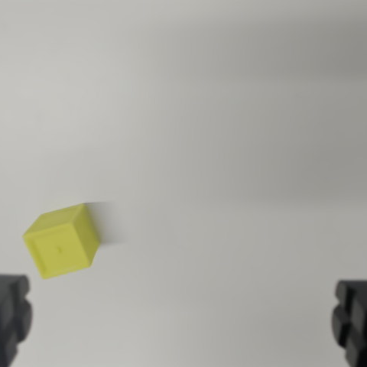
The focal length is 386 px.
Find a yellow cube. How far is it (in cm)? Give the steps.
Pixel: (61, 241)
Opposite edges: (29, 251), (96, 231)
Apparent size = sqrt((96 - 29)^2 + (251 - 231)^2) = 70 px
Physical size: about 7.4 cm
Distance = focal length * physical size / apparent size = 386 * 7.4 / 70 = 40.8 cm
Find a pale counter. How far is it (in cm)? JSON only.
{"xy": [241, 114], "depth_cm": 41.5}
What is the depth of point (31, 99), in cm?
40.7
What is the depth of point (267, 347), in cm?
50.9
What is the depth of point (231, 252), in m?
0.465
